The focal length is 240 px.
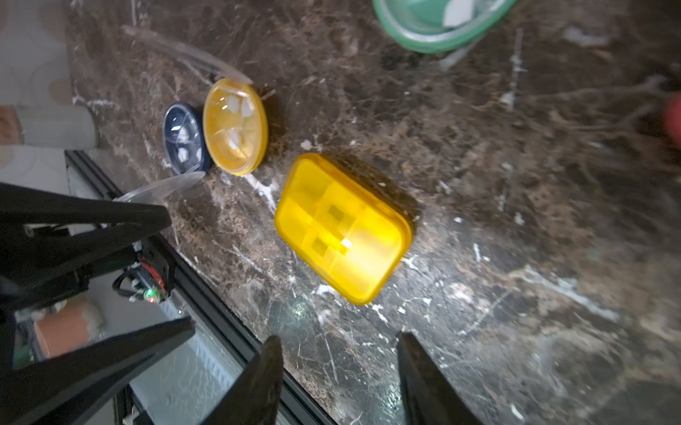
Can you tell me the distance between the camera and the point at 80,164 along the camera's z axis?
0.460 meters

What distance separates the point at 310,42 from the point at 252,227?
0.530 feet

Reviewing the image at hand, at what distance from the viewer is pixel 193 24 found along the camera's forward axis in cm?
22.5

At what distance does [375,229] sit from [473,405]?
132 mm

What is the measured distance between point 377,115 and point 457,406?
141 mm

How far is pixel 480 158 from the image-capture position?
0.132 m

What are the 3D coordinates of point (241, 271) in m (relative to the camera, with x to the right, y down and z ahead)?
(-0.111, 0.061, 0.268)

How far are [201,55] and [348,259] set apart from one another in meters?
0.228

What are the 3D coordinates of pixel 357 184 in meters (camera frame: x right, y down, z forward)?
(0.011, -0.017, 0.159)

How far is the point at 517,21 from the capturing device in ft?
0.371

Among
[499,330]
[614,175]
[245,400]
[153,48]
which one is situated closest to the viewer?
[245,400]

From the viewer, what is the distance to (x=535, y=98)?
0.379 ft

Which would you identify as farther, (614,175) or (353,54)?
(353,54)

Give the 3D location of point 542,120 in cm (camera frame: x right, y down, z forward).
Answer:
(9.8, -4.2, 11.6)

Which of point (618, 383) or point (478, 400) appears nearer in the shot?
point (618, 383)

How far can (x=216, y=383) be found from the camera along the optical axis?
1.148 feet

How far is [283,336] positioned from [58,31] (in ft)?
2.043

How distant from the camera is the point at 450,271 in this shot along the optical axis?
15.3cm

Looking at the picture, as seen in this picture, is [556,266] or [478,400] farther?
[478,400]

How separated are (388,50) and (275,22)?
0.094m

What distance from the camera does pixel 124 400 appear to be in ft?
2.056

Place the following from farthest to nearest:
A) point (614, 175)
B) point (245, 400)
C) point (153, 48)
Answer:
point (153, 48) > point (614, 175) > point (245, 400)

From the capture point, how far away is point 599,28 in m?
0.101
